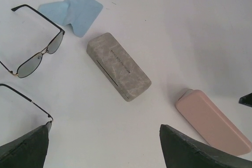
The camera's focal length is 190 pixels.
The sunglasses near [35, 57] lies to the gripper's left.
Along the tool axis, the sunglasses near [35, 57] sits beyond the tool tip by 21.6 cm.
